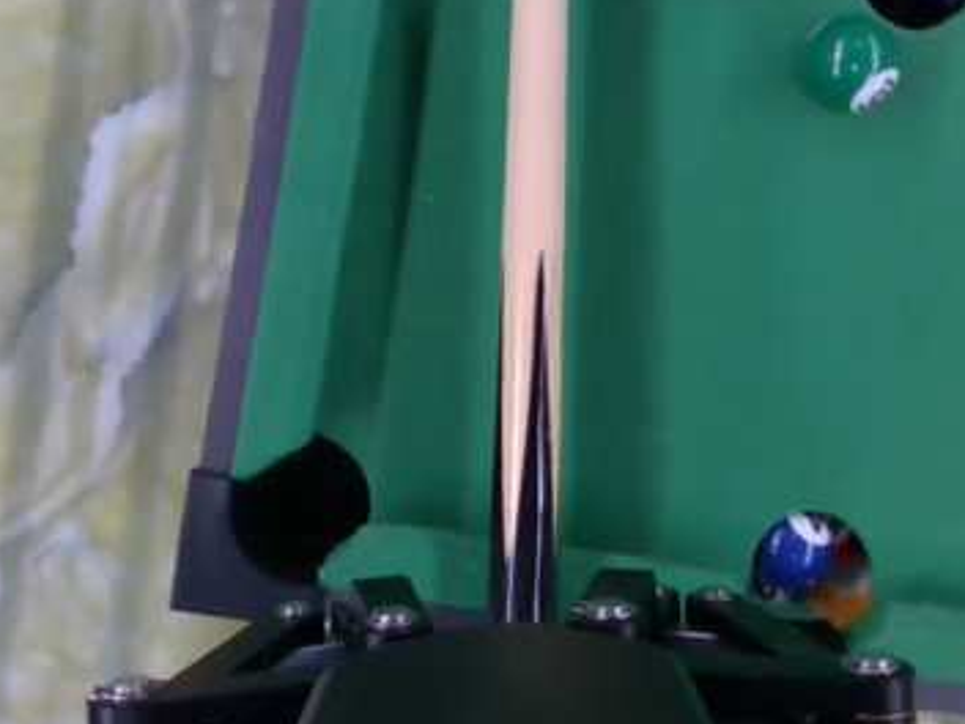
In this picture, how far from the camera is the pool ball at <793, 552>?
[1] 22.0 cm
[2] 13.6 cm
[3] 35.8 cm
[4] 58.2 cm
[3]
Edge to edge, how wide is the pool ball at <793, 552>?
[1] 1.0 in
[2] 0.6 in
[1]
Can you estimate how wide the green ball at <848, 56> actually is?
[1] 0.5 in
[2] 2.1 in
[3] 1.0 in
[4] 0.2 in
[3]
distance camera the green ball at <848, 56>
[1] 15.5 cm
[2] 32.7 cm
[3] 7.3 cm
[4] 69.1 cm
[2]
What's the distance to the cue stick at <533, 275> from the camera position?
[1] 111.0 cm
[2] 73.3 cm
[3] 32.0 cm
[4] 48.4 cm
[3]
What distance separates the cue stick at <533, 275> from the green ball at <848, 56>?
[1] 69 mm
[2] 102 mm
[2]
